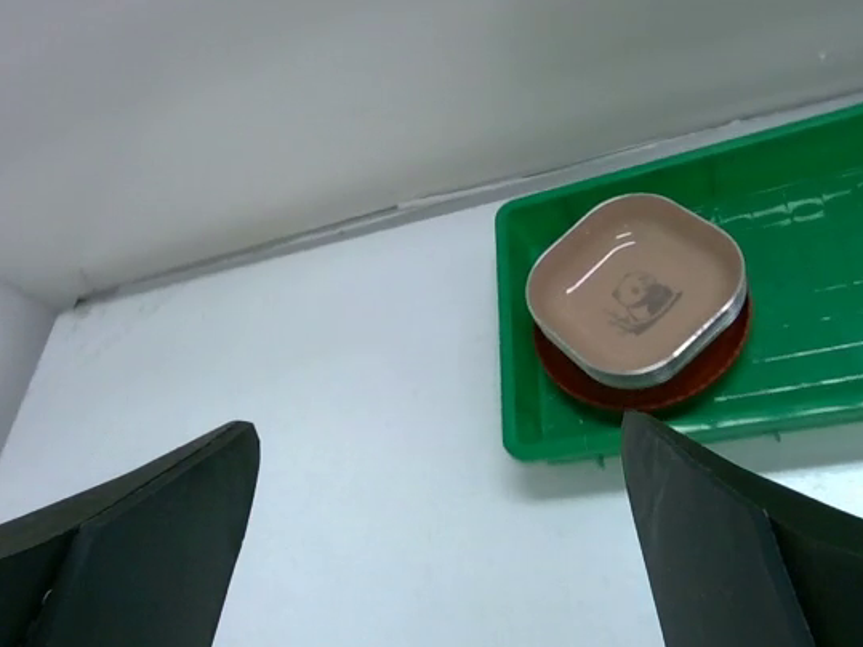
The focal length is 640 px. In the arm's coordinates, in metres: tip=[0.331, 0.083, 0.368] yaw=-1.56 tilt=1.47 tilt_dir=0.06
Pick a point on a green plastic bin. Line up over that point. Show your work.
Green plastic bin: at (858, 265)
Where the gripper would land: (660, 640)
Gap right in the image ≈ 0.192 m
Gap up in the image ≈ 0.243 m
Image right, in the arm's axes = (cos(yaw), sin(yaw)) = (cos(-1.56), sin(-1.56)) = (0.011, -1.000)
Image up, in the arm's axes = (-sin(yaw), cos(yaw)) = (1.000, 0.011)
Move = gap right × image right + gap up × image up = 0.192 × (0.011, -1.000) + 0.243 × (1.000, 0.011) = (0.245, -0.189) m
New position = tip + move = (0.331, 0.083) + (0.245, -0.189) = (0.576, -0.106) m
Length of the move = √(0.245² + (-0.189)²) = 0.309 m
Already lined up (within 0.02 m)? 0.309 ≥ 0.02, so no
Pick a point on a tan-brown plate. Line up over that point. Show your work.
Tan-brown plate: at (636, 289)
Where the gripper would land: (660, 640)
Gap right in the image ≈ 0.032 m (measured in the arm's xy plane; from this camera angle, the point appears left of the landing spot)
Gap up in the image ≈ 0.243 m
Image right, in the arm's axes = (cos(yaw), sin(yaw)) = (cos(-1.56), sin(-1.56)) = (0.011, -1.000)
Image up, in the arm's axes = (-sin(yaw), cos(yaw)) = (1.000, 0.011)
Move = gap right × image right + gap up × image up = 0.032 × (0.011, -1.000) + 0.243 × (1.000, 0.011) = (0.243, -0.029) m
New position = tip + move = (0.331, 0.083) + (0.243, -0.029) = (0.574, 0.054) m
Length of the move = √(0.243² + (-0.029)²) = 0.245 m
Already lined up (within 0.02 m)? 0.245 ≥ 0.02, so no
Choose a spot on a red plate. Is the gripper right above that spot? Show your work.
Red plate: at (586, 380)
Where the gripper would land: (660, 640)
Gap right in the image ≈ -0.019 m
Gap up in the image ≈ 0.182 m
Image right, in the arm's axes = (cos(yaw), sin(yaw)) = (cos(-1.56), sin(-1.56)) = (0.011, -1.000)
Image up, in the arm's axes = (-sin(yaw), cos(yaw)) = (1.000, 0.011)
Move = gap right × image right + gap up × image up = -0.019 × (0.011, -1.000) + 0.182 × (1.000, 0.011) = (0.182, 0.021) m
New position = tip + move = (0.331, 0.083) + (0.182, 0.021) = (0.513, 0.104) m
Length of the move = √(0.182² + 0.021²) = 0.183 m
Lined up (within 0.02 m)? 0.183 ≥ 0.02, so no
